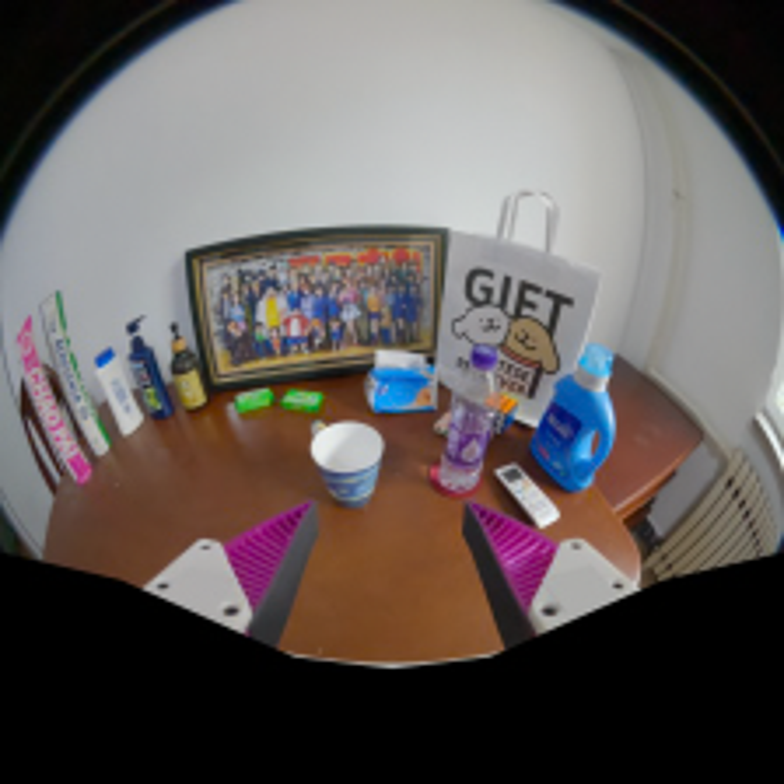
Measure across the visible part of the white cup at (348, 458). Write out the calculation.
Real span ~ 12.0 cm
Opposite edges: (348, 421), (348, 505)
Apparent span = 505 - 421 = 84 px
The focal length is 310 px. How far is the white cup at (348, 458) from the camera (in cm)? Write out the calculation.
Distance = focal length * real span / apparent span = 310 * 12.0 / 84 = 44.3 cm
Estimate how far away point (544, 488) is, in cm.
46.7
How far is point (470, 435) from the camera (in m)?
0.380
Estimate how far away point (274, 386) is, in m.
0.683
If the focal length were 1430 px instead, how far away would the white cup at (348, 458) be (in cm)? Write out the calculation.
Distance = focal length * real span / apparent span = 1430 * 12.0 / 84 = 204.3 cm
